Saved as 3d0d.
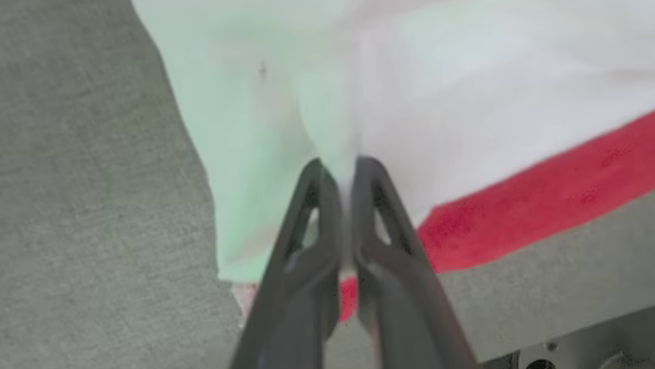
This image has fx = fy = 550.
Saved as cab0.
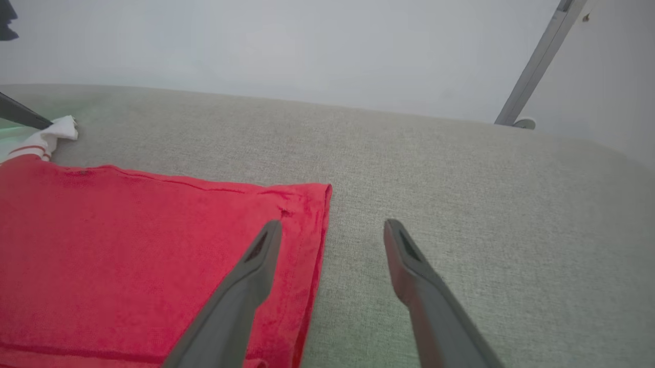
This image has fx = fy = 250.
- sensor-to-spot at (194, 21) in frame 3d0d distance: 13 cm
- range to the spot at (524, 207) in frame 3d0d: 18 cm
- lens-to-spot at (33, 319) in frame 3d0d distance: 19 cm
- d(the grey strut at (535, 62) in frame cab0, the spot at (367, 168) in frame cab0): 41 cm
